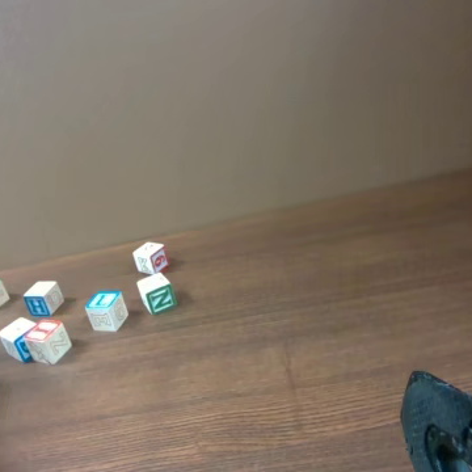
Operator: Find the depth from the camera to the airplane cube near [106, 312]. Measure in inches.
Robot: 17.1in.
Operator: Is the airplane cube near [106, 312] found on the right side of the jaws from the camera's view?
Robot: No.
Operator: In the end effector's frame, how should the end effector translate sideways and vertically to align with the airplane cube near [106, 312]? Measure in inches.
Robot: Left: 3.7in / down: 7.2in.
